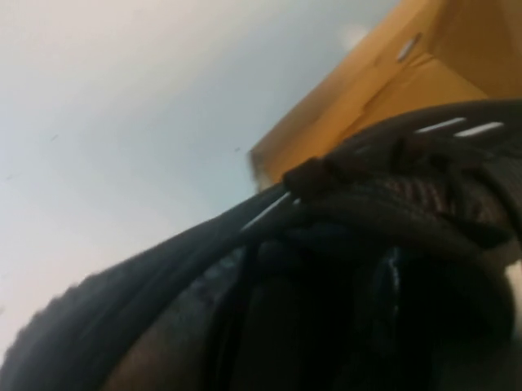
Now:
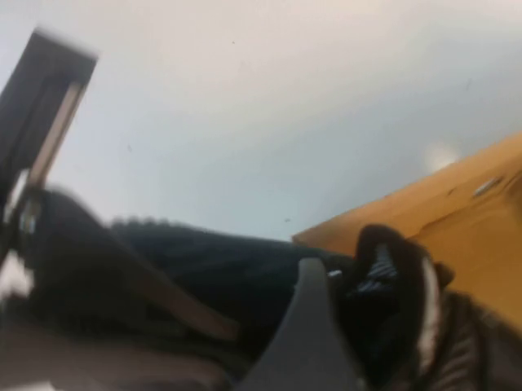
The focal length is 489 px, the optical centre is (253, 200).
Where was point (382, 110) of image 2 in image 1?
[282, 14]
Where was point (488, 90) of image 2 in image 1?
out of view
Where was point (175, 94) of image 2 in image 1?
[75, 71]
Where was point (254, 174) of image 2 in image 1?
[186, 121]
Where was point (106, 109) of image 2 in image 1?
[11, 112]
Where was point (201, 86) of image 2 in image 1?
[98, 54]
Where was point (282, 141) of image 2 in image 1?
[200, 79]
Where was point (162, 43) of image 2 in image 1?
[40, 25]
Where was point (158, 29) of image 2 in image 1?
[30, 13]
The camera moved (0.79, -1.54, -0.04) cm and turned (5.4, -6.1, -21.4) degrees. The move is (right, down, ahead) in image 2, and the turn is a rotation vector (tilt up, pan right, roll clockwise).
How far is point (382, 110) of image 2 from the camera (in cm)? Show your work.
Same point in image 1: (282, 14)
Lens distortion: small
With the camera's turn undone = (282, 14) rotated by (-5.4, 6.1, 21.4) degrees = (389, 94)
Parallax in y = 94 - 110 = -16 px
Pixels from centre = 94 - 200 = -106 px
Depth = (focal length * move down - pixels from centre * move ahead) / parallax = (489 * (-1.54) - (-106) * (-0.04)) / (-16) = (-753.06 - 4.24) / (-16) = -757.3 / (-16) = 47.3 cm
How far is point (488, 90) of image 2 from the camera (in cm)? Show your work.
Same point in image 1: out of view, so can't triangulate
Estimated depth ~ 48.1 cm
